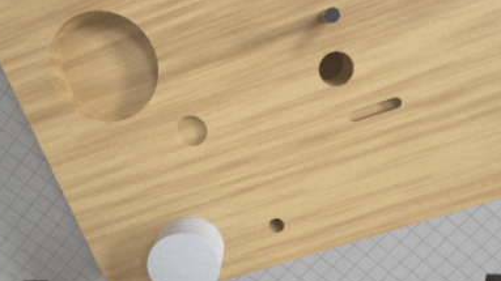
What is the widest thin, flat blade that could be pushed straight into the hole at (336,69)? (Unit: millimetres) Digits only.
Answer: 16
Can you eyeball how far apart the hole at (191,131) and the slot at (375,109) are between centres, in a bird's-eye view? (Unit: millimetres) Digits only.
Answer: 84
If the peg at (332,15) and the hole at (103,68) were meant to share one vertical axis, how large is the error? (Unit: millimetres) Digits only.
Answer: 100
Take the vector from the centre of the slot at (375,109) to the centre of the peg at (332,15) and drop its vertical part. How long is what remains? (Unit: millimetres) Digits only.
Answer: 47
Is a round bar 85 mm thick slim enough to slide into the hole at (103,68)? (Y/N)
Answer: N
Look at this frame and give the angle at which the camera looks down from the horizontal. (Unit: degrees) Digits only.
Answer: 74
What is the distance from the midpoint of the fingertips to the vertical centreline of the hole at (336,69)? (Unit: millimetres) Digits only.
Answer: 46
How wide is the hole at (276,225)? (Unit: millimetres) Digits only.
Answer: 8
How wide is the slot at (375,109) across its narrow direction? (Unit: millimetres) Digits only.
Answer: 5
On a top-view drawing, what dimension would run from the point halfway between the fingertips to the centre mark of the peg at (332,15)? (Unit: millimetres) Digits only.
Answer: 62
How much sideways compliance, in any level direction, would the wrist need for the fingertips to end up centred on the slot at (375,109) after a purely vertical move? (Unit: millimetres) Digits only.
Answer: 50
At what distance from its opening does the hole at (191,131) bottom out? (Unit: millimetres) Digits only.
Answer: 3
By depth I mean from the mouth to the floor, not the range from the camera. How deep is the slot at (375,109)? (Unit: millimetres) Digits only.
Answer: 5
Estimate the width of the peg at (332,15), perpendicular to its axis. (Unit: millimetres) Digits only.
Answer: 6
